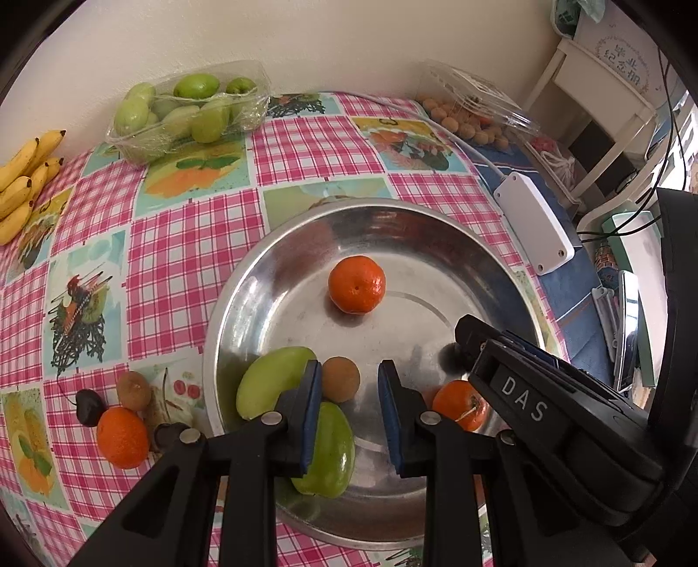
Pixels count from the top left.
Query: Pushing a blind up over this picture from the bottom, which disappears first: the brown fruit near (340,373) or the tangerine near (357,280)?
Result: the brown fruit
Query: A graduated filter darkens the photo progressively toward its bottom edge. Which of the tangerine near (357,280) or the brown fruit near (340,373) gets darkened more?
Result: the brown fruit
